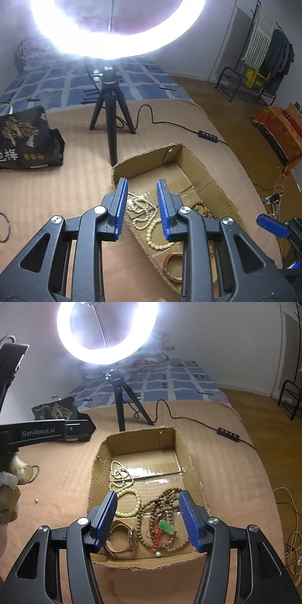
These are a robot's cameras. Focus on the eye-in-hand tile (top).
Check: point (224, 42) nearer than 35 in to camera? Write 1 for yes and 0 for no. 0
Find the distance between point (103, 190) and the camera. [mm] about 267 mm
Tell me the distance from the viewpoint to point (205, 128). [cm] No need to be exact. about 47 cm
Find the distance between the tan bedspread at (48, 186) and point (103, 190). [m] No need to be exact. about 0.12 m
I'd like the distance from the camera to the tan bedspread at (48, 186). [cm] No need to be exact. about 24 cm
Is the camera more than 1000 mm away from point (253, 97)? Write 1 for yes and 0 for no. 1
